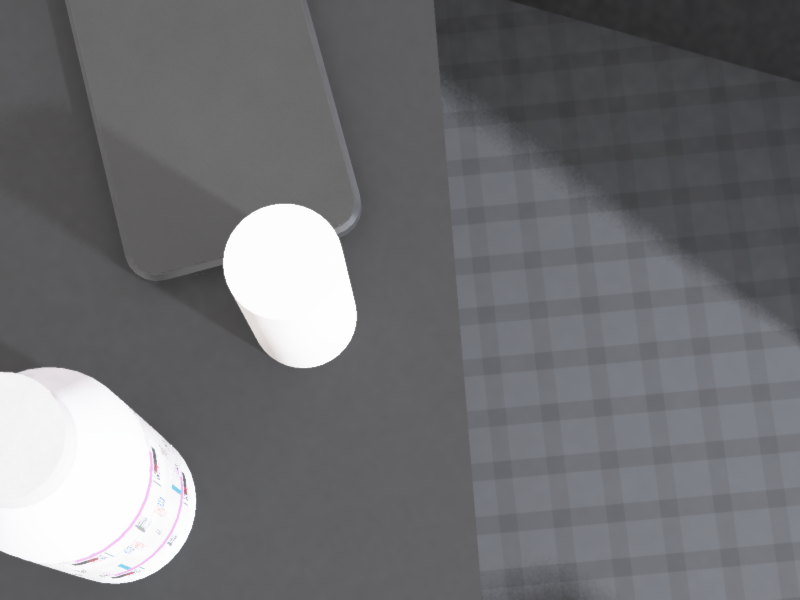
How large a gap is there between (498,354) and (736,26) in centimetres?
17.9

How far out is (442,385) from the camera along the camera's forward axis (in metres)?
0.505

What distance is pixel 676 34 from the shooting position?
0.739 metres

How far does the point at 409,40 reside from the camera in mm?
532

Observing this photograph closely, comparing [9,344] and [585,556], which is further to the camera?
[585,556]

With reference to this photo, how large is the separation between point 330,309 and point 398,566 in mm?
89

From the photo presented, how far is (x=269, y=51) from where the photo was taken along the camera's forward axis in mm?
524

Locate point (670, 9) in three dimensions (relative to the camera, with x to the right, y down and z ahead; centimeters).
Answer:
(12.0, -12.9, 71.6)

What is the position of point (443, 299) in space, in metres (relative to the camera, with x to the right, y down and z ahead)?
(0.014, 0.000, 0.511)

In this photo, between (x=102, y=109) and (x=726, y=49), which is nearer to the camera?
(x=102, y=109)

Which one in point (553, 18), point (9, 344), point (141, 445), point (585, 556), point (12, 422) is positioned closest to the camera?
point (12, 422)

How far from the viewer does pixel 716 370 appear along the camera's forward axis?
2.358 feet

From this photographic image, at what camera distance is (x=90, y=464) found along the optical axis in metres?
0.389

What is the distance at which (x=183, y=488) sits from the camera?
0.475 m

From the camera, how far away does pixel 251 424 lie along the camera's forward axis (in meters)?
0.504

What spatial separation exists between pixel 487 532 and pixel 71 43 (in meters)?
0.292

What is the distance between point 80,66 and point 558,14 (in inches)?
11.72
